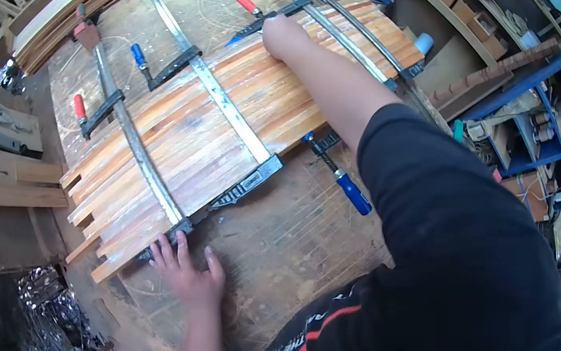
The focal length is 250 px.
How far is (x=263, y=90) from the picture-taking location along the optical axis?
0.48m

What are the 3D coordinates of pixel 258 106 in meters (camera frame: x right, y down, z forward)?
(-0.044, -0.137, 0.474)

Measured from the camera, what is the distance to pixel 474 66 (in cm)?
107.7

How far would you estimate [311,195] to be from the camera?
0.54 m

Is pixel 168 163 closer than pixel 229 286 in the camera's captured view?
Yes

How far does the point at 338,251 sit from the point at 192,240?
12.71 inches

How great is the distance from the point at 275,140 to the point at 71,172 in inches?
18.47

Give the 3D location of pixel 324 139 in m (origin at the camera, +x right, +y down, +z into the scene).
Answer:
(0.088, -0.072, 0.483)

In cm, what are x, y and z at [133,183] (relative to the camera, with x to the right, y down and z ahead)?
(-28.8, 1.6, 41.8)

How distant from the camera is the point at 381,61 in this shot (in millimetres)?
521

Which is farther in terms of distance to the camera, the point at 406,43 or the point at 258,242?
the point at 406,43

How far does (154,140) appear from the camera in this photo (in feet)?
1.45

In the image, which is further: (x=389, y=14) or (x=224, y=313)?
(x=389, y=14)

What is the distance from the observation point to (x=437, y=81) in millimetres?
1280

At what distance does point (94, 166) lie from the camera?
41.4 cm

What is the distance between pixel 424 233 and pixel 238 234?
1.326 feet

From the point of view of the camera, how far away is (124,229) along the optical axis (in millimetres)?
399

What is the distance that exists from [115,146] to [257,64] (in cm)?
35.2

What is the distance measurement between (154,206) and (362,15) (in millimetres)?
713

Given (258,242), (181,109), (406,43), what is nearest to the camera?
(181,109)

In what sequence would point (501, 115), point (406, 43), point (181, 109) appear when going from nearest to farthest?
point (181, 109) < point (406, 43) < point (501, 115)

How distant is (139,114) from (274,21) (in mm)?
339

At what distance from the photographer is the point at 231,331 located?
0.46 metres
